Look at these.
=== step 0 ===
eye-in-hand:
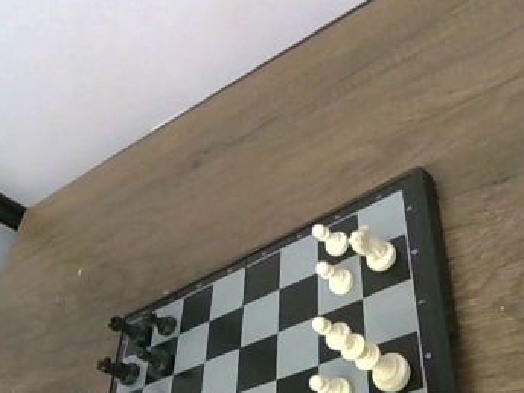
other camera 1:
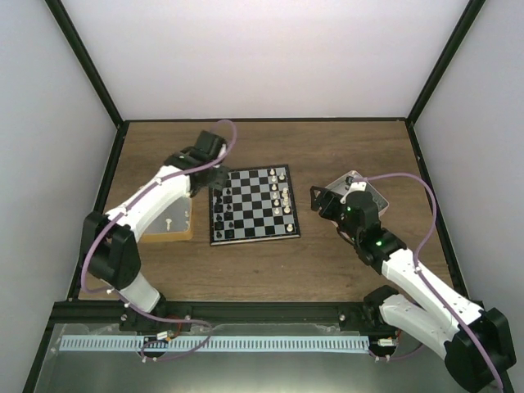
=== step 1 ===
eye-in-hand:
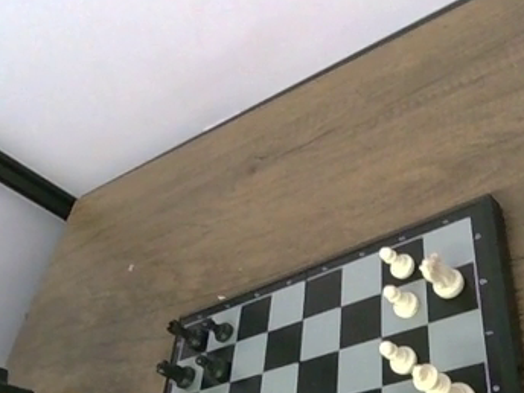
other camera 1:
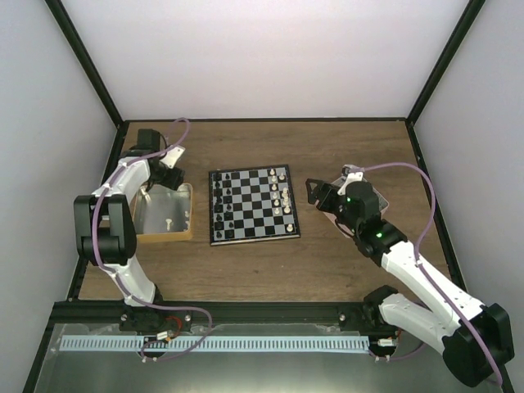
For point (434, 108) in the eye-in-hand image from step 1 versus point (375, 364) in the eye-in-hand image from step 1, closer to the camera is point (375, 364) in the eye-in-hand image from step 1.
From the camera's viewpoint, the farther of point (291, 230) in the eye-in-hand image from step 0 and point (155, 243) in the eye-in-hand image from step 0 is point (155, 243) in the eye-in-hand image from step 0.
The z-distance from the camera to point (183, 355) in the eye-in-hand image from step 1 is 18.7 in.
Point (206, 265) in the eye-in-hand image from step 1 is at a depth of 21.9 in.
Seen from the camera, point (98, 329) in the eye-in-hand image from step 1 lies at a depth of 24.8 in.
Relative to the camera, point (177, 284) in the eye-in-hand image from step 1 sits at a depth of 22.6 in.
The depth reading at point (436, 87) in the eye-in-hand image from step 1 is 18.5 in.
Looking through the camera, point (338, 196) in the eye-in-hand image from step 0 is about 16.5 in away.
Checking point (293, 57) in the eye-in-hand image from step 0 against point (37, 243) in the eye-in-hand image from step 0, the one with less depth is point (293, 57) in the eye-in-hand image from step 0.
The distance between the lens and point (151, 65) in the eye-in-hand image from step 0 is 26.5 in.
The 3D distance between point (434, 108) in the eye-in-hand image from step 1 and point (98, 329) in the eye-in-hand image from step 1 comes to 16.0 in.
